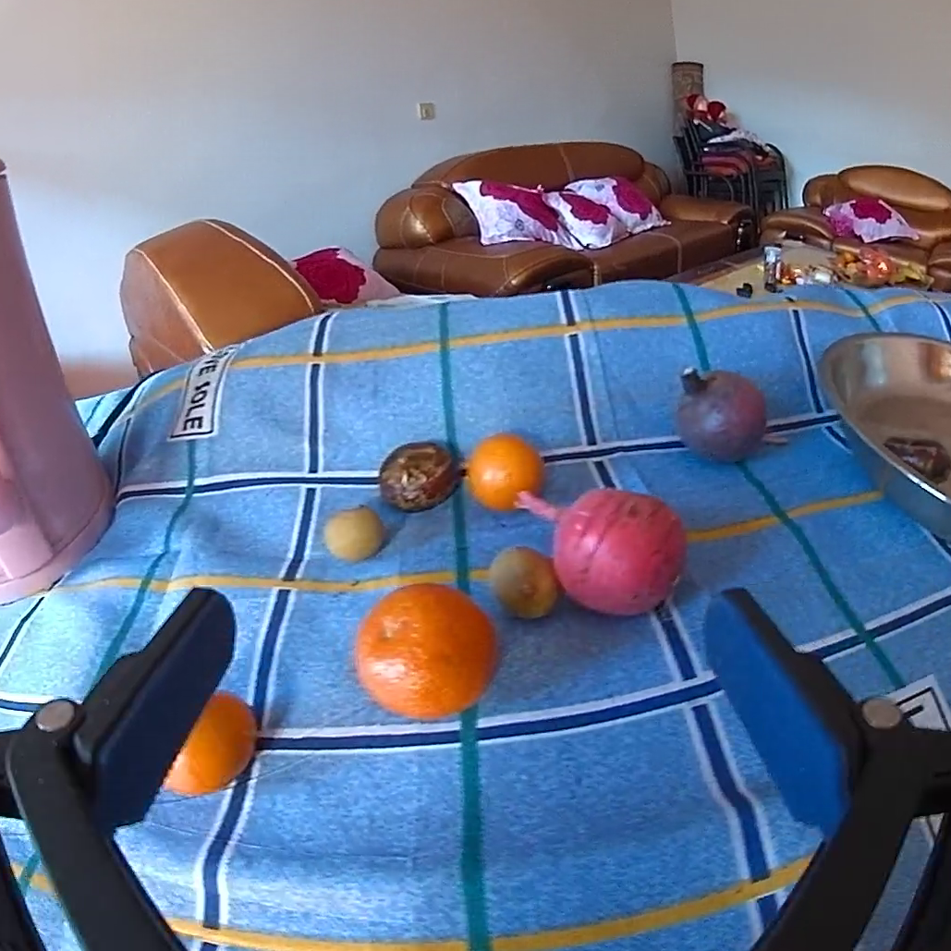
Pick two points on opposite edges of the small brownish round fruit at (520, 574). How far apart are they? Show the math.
Actual span ≈ 2.9 cm
Edges: (512, 548), (535, 618)
Span in the image = √((535 − 512)² + (618 − 548)²) = 74 px
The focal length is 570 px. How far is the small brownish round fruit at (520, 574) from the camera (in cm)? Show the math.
Depth = focal length × actual span ÷ span in the image = 570 × 2.9 ÷ 74 = 22.3 cm
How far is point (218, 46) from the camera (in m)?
1.790
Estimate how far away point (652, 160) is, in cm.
367.2
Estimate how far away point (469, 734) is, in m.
0.169
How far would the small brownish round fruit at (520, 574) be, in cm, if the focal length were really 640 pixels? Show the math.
Depth = focal length × actual span ÷ span in the image = 640 × 2.9 ÷ 74 = 25.1 cm
